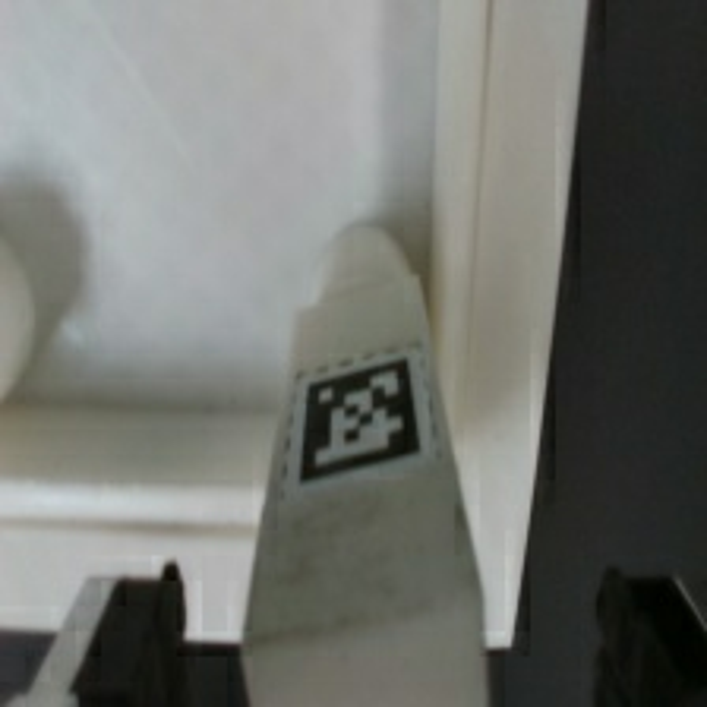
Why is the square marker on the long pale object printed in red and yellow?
It isn't; it's black and white.
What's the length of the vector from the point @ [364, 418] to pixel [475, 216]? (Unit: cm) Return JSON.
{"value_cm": 4.7}
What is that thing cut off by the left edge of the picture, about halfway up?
It's a rounded, whitish object only partly in view, so I can't tell exactly what it is.
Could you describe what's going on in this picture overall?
A long pale object with a square patterned marker on it reaches from the bottom of the view toward the corner of a shallow, light-coloured tray or frame. Dark gripper fingers show at the lower left and lower right edges, and a dark area runs down the right side. The image is rather blurry, and part of another rounded white object peeks in at the left.
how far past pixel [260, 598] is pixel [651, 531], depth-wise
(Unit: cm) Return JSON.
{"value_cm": 10.4}
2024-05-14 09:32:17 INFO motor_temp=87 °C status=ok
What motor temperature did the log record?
The log recorded a motor temperature of 87 °C.
